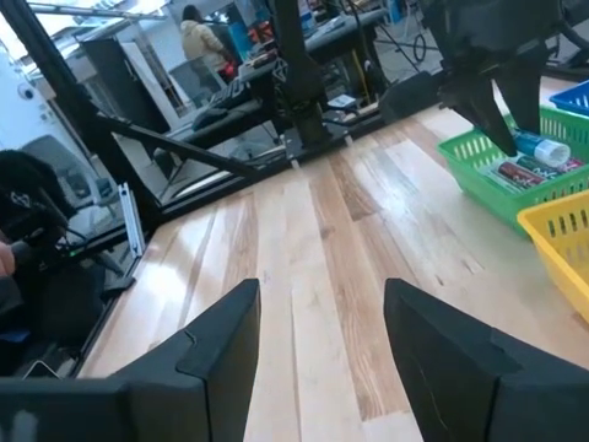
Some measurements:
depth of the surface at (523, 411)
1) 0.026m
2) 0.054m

2

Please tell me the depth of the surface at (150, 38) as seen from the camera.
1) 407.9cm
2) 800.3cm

1

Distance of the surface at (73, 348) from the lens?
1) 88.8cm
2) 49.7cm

2

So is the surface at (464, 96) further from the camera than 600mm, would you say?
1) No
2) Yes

1

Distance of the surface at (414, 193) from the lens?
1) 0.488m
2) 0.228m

1

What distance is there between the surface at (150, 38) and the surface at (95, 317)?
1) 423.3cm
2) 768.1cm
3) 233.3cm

1

